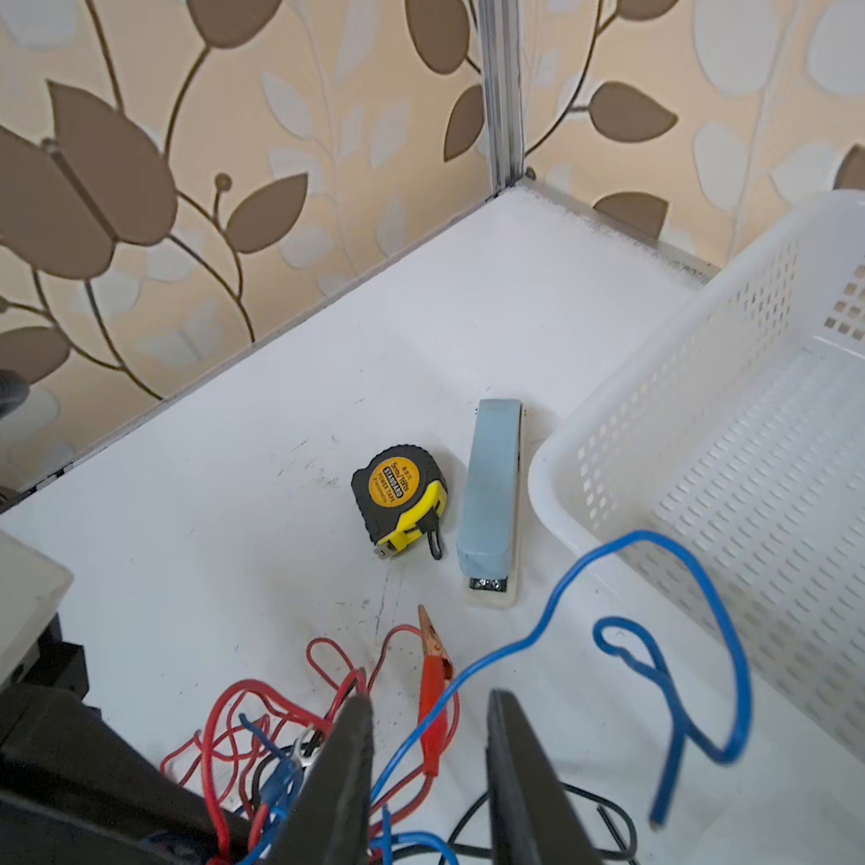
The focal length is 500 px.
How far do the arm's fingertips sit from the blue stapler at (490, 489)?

24.8 centimetres away.

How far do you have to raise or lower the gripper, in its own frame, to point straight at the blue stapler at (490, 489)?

In the tool frame, the vertical correction needed to align with the blue stapler at (490, 489) is 9.5 centimetres down.

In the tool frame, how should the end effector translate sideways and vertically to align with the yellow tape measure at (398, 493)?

Move 1.8 centimetres to the left and 11.9 centimetres down.

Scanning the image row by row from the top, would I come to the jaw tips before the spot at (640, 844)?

Yes.

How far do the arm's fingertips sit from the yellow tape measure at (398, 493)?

28.6 centimetres away.

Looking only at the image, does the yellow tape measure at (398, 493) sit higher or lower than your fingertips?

In the image, the yellow tape measure at (398, 493) appears higher than the fingertips.

